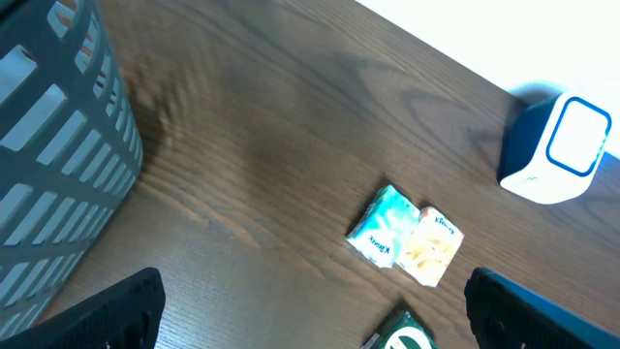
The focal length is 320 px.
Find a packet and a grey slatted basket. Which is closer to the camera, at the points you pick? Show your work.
Packet: pixel (380, 234), depth ≈ 32.9 cm
Grey slatted basket: pixel (70, 137), depth ≈ 18.3 cm
Depths: 18.3 < 32.9
Closer: grey slatted basket
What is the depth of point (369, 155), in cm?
38.3
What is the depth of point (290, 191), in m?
0.347
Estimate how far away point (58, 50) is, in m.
0.146
